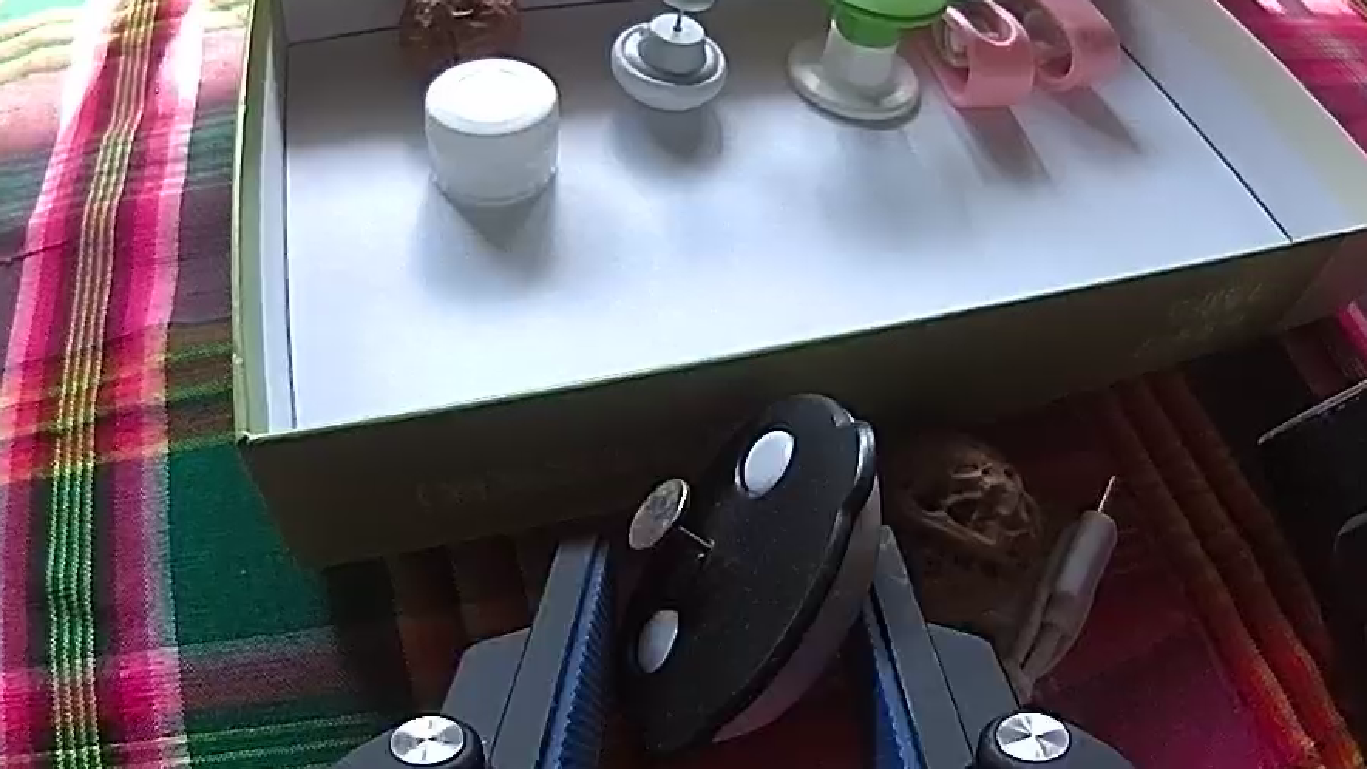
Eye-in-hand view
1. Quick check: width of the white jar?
roughly 26 millimetres
